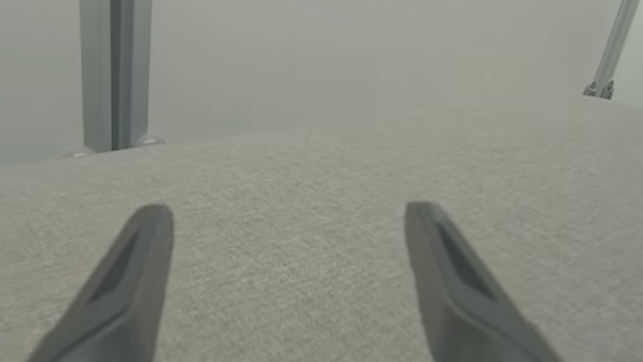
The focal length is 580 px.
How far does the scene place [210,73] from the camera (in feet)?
2.053

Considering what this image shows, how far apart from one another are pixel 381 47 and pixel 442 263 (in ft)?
2.296

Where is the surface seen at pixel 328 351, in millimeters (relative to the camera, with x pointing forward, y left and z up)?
(153, -1, -45)

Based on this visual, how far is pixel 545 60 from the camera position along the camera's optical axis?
99.9cm

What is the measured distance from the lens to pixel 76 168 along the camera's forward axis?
250 millimetres

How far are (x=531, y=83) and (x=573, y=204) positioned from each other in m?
0.801

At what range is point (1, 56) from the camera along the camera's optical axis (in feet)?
1.569

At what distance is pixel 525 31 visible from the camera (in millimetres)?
928

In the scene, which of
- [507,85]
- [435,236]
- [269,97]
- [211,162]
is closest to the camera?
[435,236]

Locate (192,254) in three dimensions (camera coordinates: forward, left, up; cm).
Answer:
(18.9, 4.2, -2.4)

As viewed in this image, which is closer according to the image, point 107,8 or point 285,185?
point 285,185

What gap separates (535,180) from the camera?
0.940 feet

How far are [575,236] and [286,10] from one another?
1.594 ft

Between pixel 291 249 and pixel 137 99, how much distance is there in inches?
17.39

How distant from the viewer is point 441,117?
15.19 inches

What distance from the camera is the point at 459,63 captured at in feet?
2.839

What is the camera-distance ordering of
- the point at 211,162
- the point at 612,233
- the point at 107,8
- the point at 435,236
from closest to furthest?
the point at 435,236, the point at 612,233, the point at 211,162, the point at 107,8

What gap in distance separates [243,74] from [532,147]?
38.8cm

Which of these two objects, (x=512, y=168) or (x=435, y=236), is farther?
(x=512, y=168)

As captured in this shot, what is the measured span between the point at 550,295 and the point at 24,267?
0.164 m

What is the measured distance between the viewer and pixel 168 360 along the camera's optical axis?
5.64 inches

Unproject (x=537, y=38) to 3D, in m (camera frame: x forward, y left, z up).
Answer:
(0.953, -0.346, 0.228)

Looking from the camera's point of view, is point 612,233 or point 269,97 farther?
point 269,97
